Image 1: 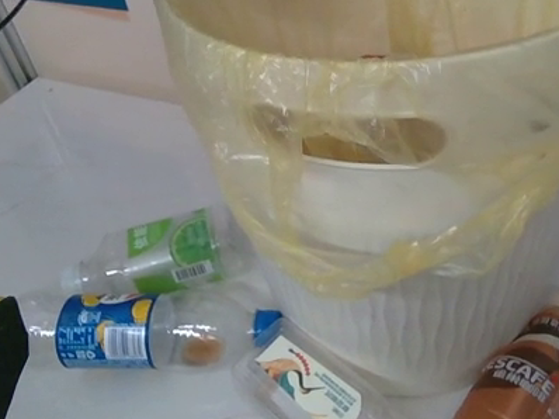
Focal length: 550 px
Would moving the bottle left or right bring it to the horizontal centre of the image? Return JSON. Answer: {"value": "right"}
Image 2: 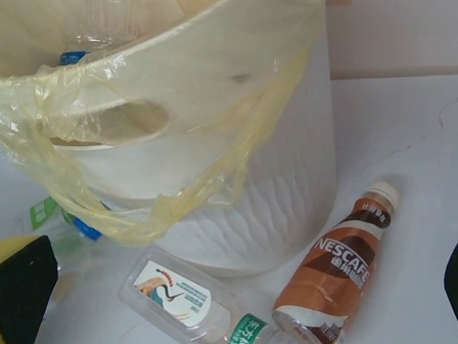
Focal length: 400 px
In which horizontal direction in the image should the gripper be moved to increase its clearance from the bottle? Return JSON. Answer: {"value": "left"}
